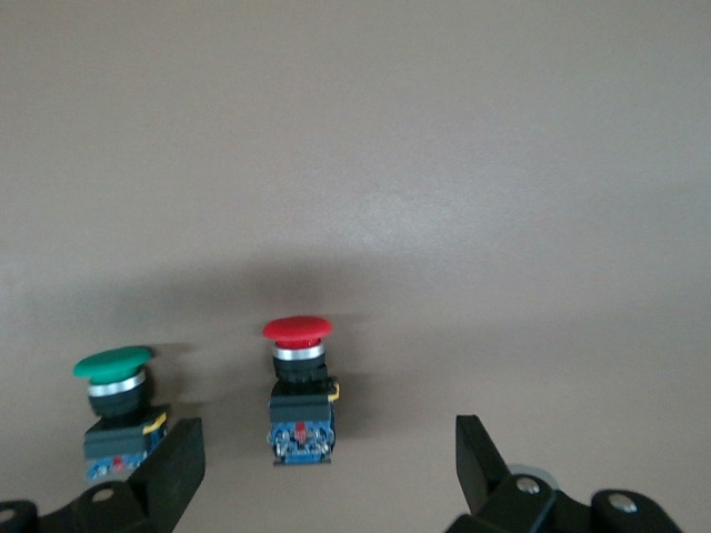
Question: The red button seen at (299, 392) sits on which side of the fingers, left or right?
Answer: left

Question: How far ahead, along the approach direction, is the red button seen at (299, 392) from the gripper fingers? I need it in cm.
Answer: 7.6 centimetres

